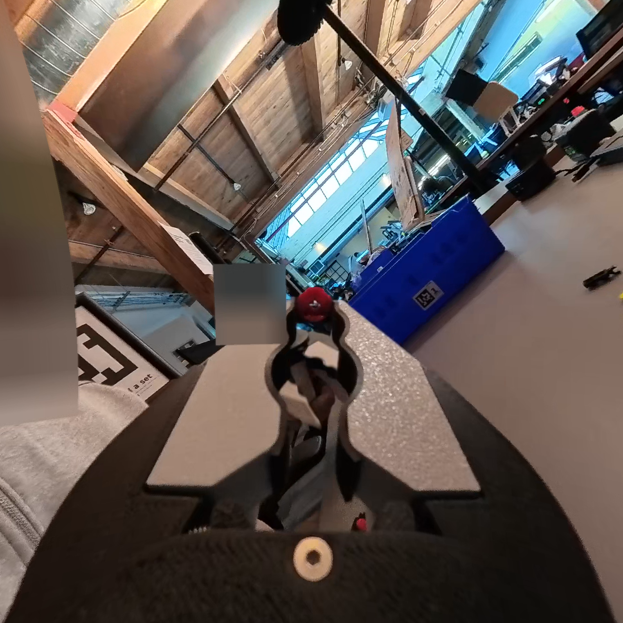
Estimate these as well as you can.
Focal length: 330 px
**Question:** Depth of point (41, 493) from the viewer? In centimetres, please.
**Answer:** About 24.6 cm.

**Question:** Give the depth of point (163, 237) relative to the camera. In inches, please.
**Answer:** About 80.9 in.

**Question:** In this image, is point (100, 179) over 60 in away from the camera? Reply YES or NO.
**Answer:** YES.

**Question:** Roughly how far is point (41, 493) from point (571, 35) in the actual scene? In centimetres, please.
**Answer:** About 747.0 cm.

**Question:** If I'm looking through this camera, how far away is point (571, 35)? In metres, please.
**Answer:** About 5.021 m.

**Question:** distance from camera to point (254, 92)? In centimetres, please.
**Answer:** About 433.5 cm.

